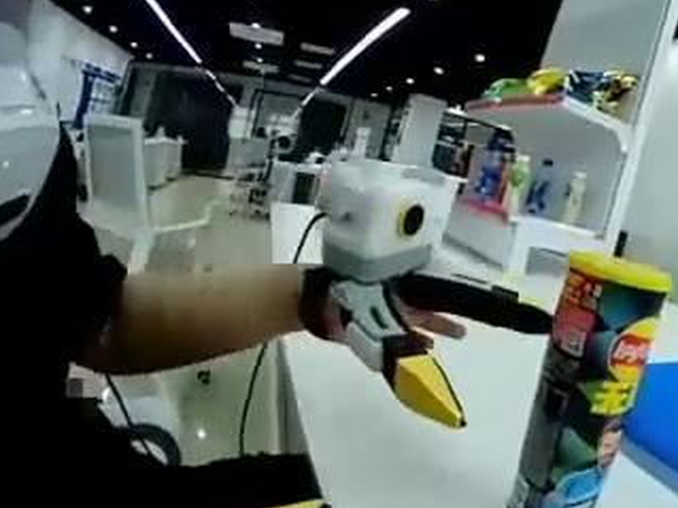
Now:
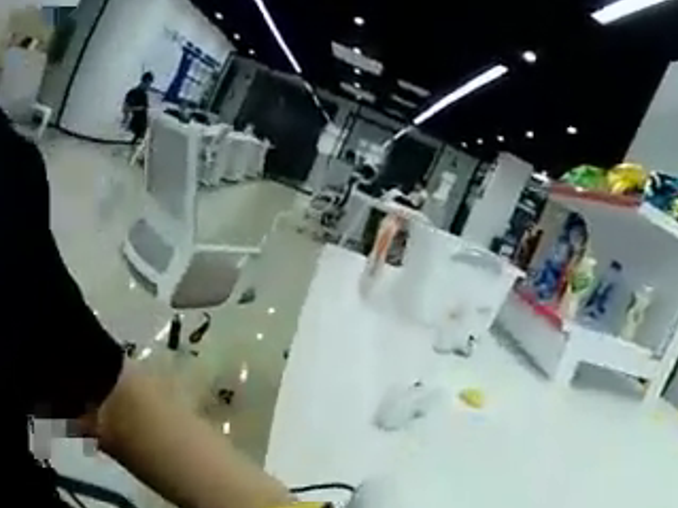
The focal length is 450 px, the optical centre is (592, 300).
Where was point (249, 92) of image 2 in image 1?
[152, 98]
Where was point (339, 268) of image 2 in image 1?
[291, 217]
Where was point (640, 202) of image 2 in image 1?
[562, 98]
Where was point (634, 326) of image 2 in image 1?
[574, 211]
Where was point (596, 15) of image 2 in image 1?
out of view
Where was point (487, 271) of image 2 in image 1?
[433, 182]
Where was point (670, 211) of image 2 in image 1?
[591, 102]
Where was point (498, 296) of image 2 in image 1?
[446, 204]
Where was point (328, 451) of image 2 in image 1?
hidden
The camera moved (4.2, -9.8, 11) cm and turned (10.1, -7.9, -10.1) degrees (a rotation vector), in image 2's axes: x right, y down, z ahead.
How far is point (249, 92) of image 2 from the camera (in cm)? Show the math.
Same point in image 1: (152, 98)
Lens distortion: too large to triangulate
Depth by eye ~ 508.8 cm
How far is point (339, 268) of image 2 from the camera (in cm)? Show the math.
Same point in image 1: (291, 217)
Lens distortion: too large to triangulate
Depth by eye ~ 129.5 cm
